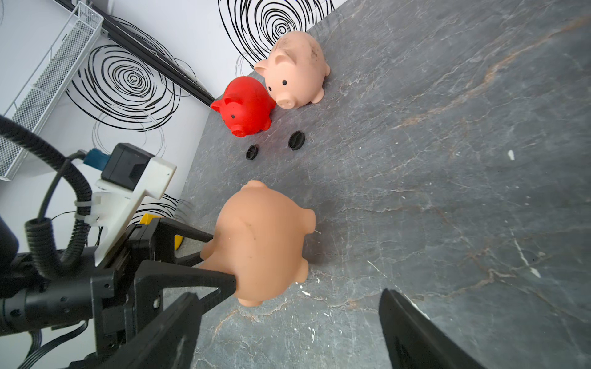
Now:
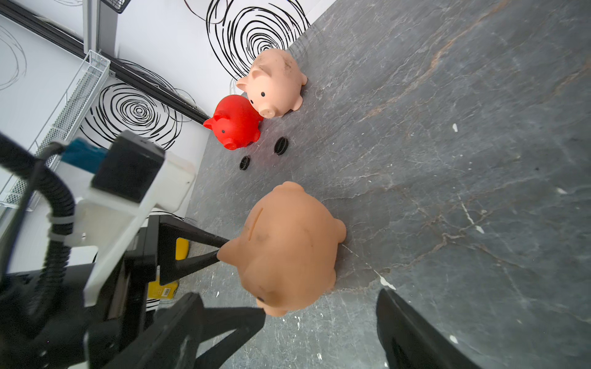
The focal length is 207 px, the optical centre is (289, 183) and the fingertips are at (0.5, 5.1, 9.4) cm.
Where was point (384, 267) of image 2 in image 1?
[417, 293]
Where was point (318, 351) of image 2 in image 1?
[335, 368]
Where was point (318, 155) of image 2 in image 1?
[341, 158]
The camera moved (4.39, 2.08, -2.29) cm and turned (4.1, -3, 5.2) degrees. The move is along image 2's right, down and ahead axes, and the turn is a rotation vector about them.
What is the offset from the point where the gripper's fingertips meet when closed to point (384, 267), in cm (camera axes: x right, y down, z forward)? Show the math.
In image 1: (417, 293)
Lens distortion: small
Without the rotation = (417, 293) rotated by (-4.1, 3, -5.2) degrees = (449, 304)
Disparity in x = 449 - 384 = 65 px
Pixels from centre = 449 - 289 = 160 px
Depth = (focal length * move right - pixels from centre * move ahead) / disparity = (207 * 4.39 - 160 * (-2.29)) / 65 = (908.73 - (-366.4)) / 65 = 1275.13 / 65 = 19.6 cm
Right of the camera: about 9.1 cm
Down from the camera: about 7.4 cm
Offset = (right, down, depth) - fingertips = (9.1, 7.4, 19.6) - (0.5, 5.1, 9.4) = (8.6, 2.3, 10.2) cm
Between the fingers? no
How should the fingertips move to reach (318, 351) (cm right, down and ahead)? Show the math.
In image 1: (335, 368)
Lens distortion: small
Without the rotation = (335, 368) rotated by (-4.1, 3, -5.2) degrees = (369, 394)
Disparity in x = 369 - 318 = 51 px
Pixels from centre = 369 - 289 = 80 px
Depth = (focal length * move right - pixels from centre * move ahead) / disparity = (207 * 4.39 - 80 * (-2.29)) / 51 = (908.73 - (-183.2)) / 51 = 1091.93 / 51 = 21.4 cm
Right of the camera: about 3.0 cm
Down from the camera: about 16.2 cm
Offset = (right, down, depth) - fingertips = (3.0, 16.2, 21.4) - (0.5, 5.1, 9.4) = (2.5, 11.1, 12.0) cm
Between the fingers? no
